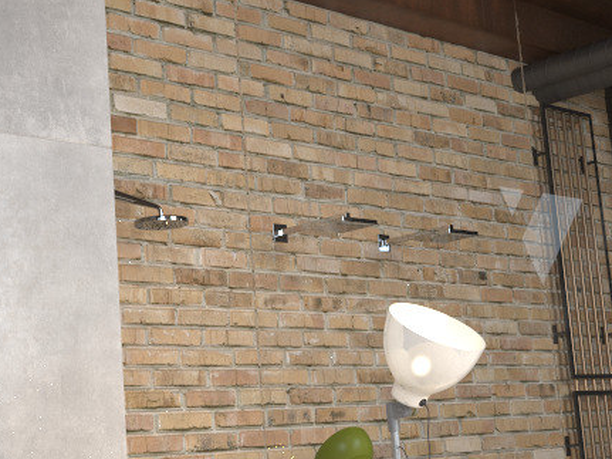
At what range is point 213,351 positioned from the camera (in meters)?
4.75

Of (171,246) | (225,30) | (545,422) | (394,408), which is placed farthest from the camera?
(225,30)

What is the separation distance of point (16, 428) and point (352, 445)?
995 mm

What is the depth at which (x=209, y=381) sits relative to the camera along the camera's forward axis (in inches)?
185

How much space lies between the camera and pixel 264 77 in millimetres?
3698

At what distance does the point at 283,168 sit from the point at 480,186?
94cm

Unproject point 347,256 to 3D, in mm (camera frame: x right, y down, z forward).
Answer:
(124, 81, 3806)

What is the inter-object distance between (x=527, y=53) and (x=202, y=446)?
189cm

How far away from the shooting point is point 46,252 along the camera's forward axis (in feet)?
12.5

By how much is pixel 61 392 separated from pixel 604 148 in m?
2.39

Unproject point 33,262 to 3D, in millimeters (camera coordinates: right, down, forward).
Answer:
(-818, 98, 3766)

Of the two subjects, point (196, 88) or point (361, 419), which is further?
point (196, 88)

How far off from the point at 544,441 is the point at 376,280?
0.94 metres

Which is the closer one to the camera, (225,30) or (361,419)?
(361,419)

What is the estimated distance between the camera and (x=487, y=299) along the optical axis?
4255 mm

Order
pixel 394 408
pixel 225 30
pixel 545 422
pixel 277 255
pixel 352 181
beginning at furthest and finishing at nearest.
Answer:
pixel 225 30, pixel 545 422, pixel 352 181, pixel 277 255, pixel 394 408

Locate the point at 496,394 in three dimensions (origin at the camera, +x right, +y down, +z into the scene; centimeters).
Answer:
(63, 55, 419)

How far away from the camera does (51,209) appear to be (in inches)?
151

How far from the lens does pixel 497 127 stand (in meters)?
4.48

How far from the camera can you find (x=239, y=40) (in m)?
3.65

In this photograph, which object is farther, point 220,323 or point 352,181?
point 220,323

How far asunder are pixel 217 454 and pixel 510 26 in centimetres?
192

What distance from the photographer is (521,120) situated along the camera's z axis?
4.59 metres
